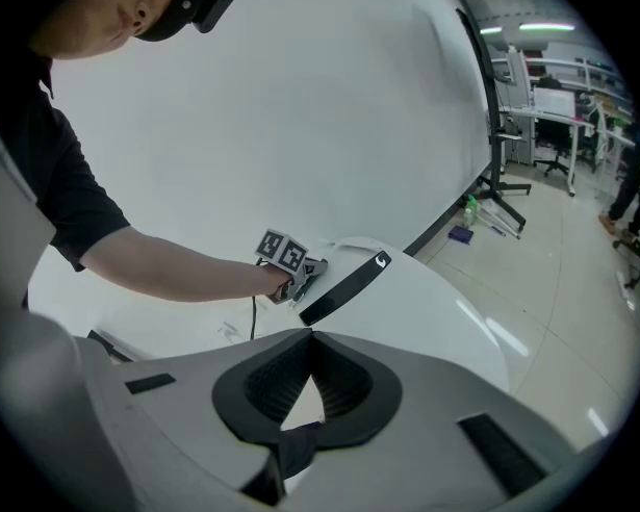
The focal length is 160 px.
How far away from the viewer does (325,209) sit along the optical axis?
58.6 centimetres

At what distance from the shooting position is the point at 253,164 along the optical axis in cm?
41.1

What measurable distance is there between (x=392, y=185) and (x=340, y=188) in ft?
0.980

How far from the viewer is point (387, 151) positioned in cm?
58.2

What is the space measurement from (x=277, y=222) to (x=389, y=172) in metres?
0.549

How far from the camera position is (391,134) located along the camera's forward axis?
552 mm

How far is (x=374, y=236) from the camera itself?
764 millimetres

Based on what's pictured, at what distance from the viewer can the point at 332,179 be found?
1.778 feet

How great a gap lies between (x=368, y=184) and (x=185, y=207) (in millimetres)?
677

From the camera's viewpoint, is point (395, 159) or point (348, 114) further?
point (395, 159)

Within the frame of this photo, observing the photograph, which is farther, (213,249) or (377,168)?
(377,168)

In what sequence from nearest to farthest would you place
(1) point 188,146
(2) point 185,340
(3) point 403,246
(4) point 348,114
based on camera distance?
(1) point 188,146 < (4) point 348,114 < (2) point 185,340 < (3) point 403,246

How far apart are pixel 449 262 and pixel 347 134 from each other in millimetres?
961

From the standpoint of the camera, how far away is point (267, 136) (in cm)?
39.0

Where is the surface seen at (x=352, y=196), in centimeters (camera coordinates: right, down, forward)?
(13.2, -24.3, 60.9)

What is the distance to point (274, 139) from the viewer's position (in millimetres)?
401

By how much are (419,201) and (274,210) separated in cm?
82.8

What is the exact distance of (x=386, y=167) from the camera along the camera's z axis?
24.22 inches

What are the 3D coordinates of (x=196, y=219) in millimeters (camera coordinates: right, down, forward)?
(-381, -113, 403)

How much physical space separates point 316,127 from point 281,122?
119mm

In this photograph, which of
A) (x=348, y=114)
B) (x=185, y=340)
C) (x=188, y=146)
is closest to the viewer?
(x=188, y=146)

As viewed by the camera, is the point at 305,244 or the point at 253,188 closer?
the point at 253,188

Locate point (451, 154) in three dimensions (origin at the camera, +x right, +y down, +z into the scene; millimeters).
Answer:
(909, -698, 786)
